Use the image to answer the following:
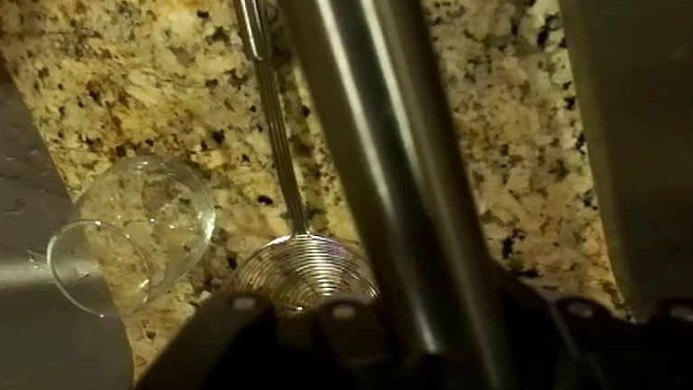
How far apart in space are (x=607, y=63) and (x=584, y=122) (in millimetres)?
37

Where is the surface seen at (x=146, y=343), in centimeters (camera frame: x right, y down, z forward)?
(-17.1, 12.7, 56.1)

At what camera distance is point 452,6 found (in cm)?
39.2

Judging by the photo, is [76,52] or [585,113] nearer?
[585,113]

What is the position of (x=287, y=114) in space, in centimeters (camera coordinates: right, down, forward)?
(-3.9, -5.3, 44.1)

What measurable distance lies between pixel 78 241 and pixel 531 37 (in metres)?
0.35

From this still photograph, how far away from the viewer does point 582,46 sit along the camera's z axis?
0.38m

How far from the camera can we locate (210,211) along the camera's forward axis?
18.33 inches

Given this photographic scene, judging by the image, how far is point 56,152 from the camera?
1.622 ft

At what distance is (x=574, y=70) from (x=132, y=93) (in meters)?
0.29

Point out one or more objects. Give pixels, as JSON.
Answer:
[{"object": "bar", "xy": [370, 80]}]

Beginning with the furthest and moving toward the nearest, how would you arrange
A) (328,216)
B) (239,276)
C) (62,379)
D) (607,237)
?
(62,379) → (239,276) → (328,216) → (607,237)

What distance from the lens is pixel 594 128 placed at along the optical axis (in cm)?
40.2

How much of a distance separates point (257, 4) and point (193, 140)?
11.3 cm

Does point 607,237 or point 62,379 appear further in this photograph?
point 62,379

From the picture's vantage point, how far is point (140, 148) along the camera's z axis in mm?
478

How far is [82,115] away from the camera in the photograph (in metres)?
0.48

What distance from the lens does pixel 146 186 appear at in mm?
480
